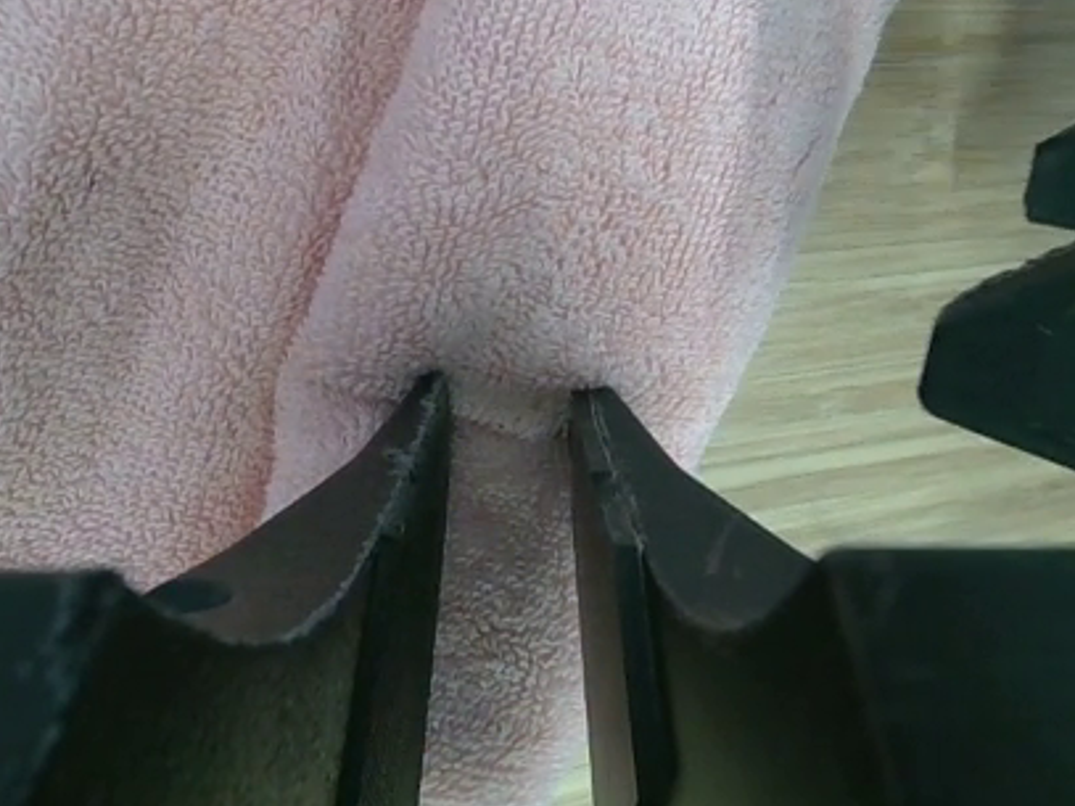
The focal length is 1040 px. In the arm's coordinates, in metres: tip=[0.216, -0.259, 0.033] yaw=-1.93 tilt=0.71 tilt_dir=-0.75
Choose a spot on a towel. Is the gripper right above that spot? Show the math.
Towel: at (223, 40)
Spot straight below the gripper: (506, 401)
Offset right in the image ~ -0.035 m
Offset up in the image ~ 0.052 m
Image right, in the arm's axes = (cos(yaw), sin(yaw)) = (cos(-1.93), sin(-1.93)) = (-0.352, -0.936)
Image up, in the arm's axes = (-sin(yaw), cos(yaw)) = (0.936, -0.352)
Move = offset right * image right + offset up * image up = -0.035 * (-0.352, -0.936) + 0.052 * (0.936, -0.352) = (0.061, 0.014) m
New position = tip + move = (0.216, -0.259) + (0.061, 0.014) = (0.277, -0.245) m
Distance to move = sqrt(0.061**2 + 0.014**2) = 0.063 m
Lined up (within 0.02 m)? 0.063 >= 0.02, so no
